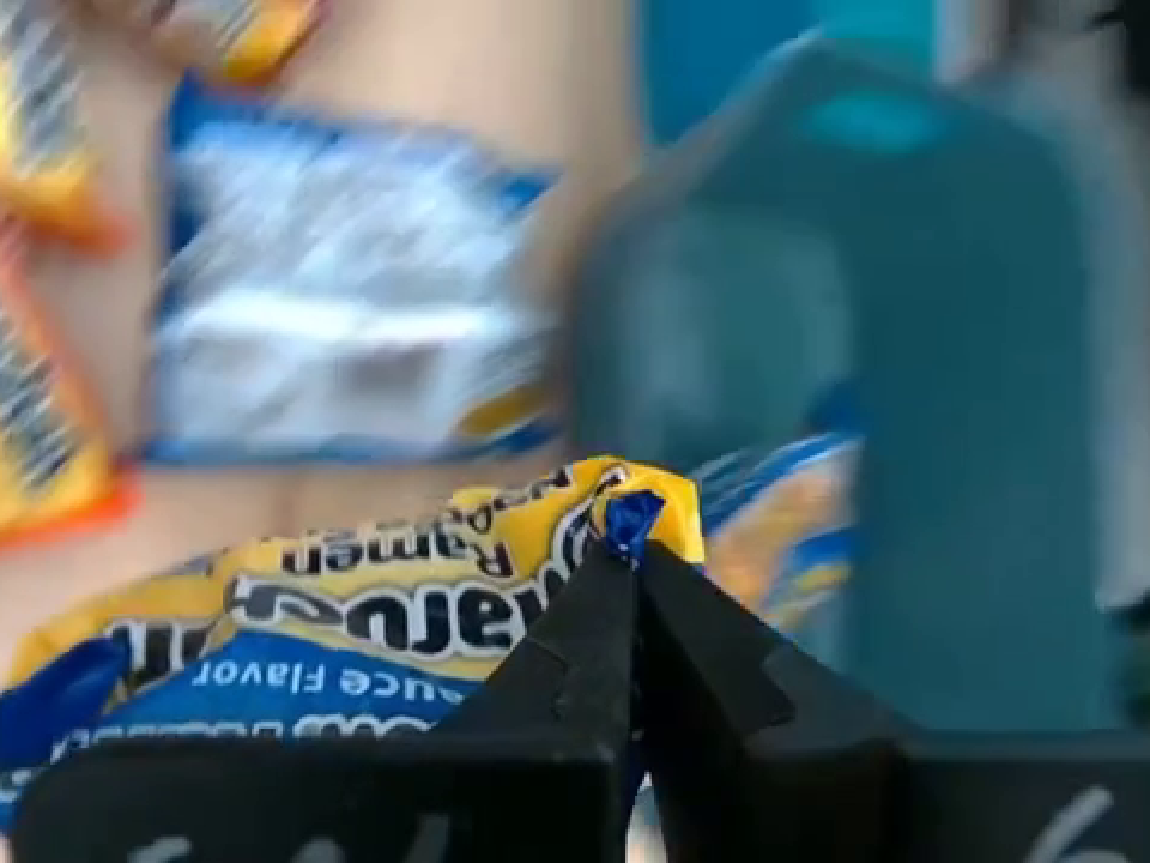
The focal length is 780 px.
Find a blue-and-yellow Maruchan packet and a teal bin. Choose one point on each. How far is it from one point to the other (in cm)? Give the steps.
Blue-and-yellow Maruchan packet: at (336, 622), depth ≈ 11.1 cm
Teal bin: at (842, 240), depth ≈ 34.3 cm
Offset across the image ≈ 19.3 cm
Depth offset = 34.3 - 11.1 = 23.2 cm
Straight-line distance = √(offset across the image² + depth offset²) = √(19.3² + 23.2²) = 30.2 cm
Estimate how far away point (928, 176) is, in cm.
29.5
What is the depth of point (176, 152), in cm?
22.0
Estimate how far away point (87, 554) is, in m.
0.229
